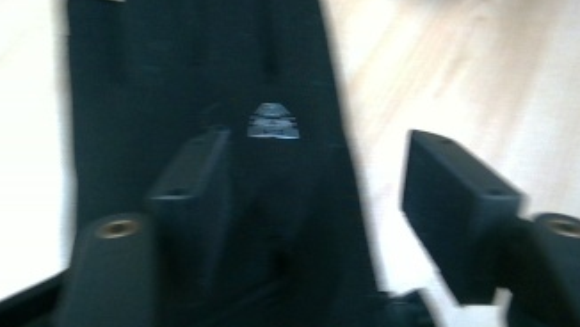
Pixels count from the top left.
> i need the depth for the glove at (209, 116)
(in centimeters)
16.2
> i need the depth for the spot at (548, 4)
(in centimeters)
20.7
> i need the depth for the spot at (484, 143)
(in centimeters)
17.2
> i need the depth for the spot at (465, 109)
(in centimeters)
17.8
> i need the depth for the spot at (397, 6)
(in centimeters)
19.6
